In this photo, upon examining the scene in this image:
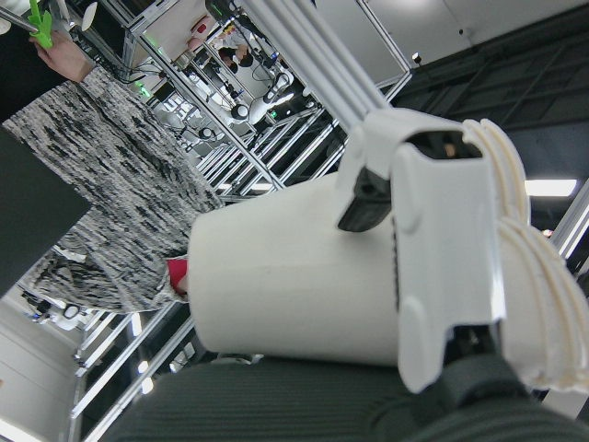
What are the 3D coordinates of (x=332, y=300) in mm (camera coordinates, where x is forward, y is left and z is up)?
(111, -10, -20)

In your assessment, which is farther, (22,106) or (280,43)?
(22,106)

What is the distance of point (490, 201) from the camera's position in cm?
7.7

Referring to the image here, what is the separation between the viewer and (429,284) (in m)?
0.076

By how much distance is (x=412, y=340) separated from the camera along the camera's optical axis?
7.9 cm

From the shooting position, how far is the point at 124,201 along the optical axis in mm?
1202

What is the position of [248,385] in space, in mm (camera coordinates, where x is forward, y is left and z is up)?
(99, 11, -37)

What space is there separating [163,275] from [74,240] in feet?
0.878

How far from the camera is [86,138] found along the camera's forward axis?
44.93 inches

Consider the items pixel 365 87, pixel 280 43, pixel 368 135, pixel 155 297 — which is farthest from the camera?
pixel 155 297

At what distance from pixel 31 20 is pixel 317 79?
746mm

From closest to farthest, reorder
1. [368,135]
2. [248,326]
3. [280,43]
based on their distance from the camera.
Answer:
[368,135], [248,326], [280,43]

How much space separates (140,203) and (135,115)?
0.803 ft

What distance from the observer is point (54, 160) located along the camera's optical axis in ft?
3.630

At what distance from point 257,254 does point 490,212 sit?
65 mm

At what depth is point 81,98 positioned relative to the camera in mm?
1150

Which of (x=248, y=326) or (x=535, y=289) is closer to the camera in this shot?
(x=535, y=289)

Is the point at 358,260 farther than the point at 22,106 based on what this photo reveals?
No

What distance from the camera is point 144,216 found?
4.048 ft

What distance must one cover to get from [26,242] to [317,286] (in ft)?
1.841

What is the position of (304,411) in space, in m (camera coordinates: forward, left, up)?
(0.091, -0.002, -0.040)

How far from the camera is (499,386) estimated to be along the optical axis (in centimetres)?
6.9

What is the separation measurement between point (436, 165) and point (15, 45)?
1246 millimetres
